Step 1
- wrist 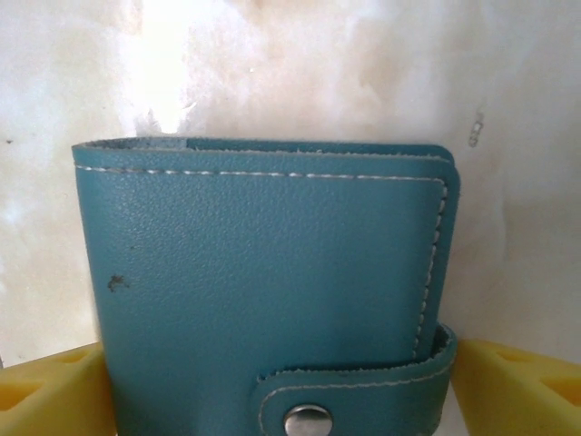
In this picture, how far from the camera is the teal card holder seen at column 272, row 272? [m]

approx. 0.065 meters

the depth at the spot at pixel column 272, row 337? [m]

approx. 0.068 meters

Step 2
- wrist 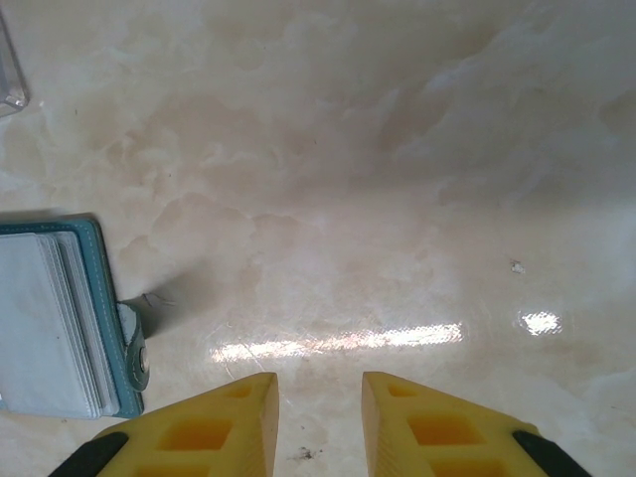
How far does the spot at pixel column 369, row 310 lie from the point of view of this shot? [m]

approx. 0.157 meters

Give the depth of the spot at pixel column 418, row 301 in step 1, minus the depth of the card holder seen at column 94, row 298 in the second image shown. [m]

-0.113 meters

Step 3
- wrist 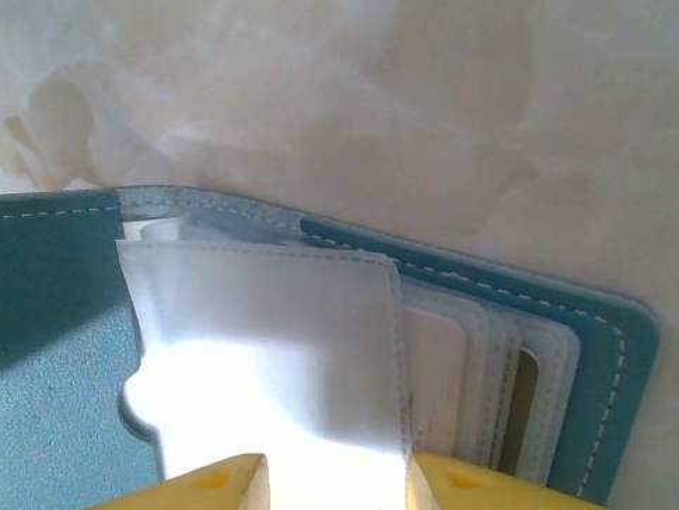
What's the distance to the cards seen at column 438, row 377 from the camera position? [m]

approx. 0.082 meters

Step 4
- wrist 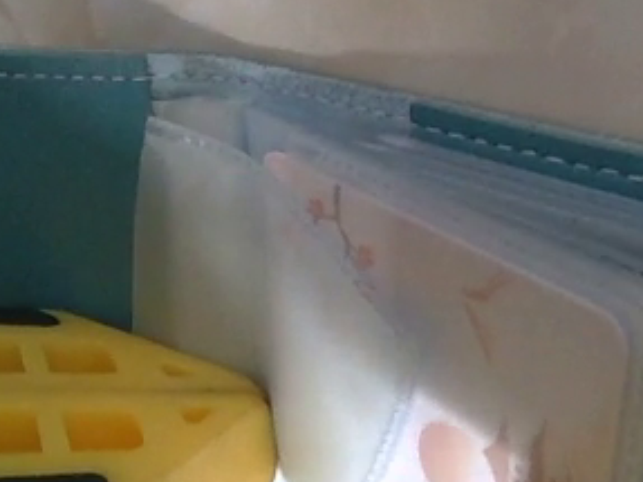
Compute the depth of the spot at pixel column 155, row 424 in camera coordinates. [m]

approx. 0.121 meters

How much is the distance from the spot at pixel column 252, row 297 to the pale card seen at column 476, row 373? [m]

approx. 0.042 meters

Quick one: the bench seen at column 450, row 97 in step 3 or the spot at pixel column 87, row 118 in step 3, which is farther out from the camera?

the spot at pixel column 87, row 118 in step 3

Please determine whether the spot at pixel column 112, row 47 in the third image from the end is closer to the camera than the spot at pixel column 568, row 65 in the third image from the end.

no

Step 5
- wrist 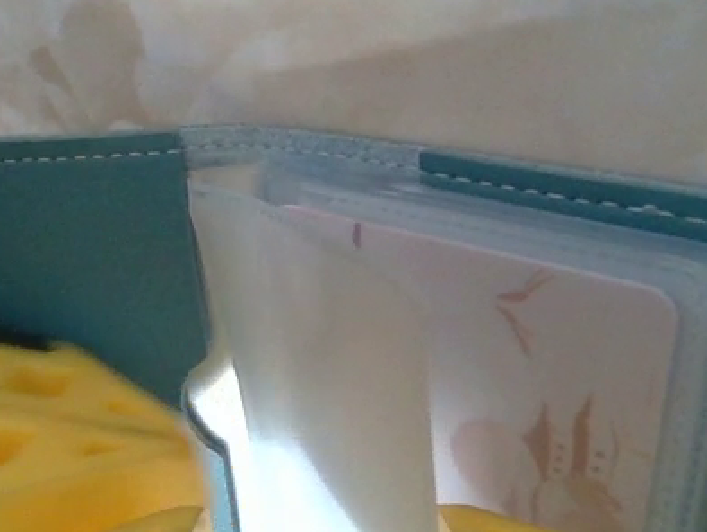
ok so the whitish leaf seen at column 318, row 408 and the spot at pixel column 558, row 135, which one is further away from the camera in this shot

the whitish leaf seen at column 318, row 408

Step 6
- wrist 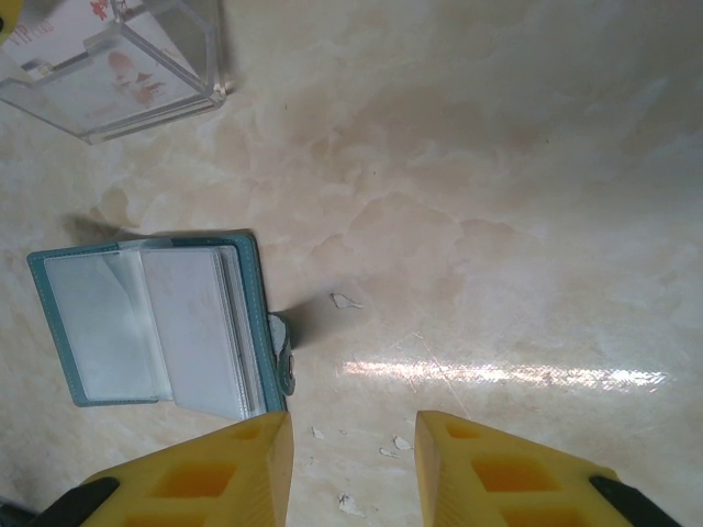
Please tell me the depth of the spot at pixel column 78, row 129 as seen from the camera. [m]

approx. 0.237 meters

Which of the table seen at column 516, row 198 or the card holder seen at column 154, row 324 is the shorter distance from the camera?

the table

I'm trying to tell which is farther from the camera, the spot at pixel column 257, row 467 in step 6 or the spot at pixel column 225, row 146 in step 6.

the spot at pixel column 225, row 146 in step 6

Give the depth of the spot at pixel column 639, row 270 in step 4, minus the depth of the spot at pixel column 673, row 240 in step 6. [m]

-0.047 meters

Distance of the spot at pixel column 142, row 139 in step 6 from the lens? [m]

approx. 0.230 meters

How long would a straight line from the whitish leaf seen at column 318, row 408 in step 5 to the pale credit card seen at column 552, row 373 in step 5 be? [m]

approx. 0.041 meters

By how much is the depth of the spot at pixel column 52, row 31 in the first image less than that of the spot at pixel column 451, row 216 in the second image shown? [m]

0.066 meters

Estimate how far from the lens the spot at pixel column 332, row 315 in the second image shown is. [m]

approx. 0.161 meters

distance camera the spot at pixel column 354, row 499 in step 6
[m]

approx. 0.225 meters

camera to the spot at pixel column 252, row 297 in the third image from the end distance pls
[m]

approx. 0.126 meters

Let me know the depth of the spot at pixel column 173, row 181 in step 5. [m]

approx. 0.106 meters

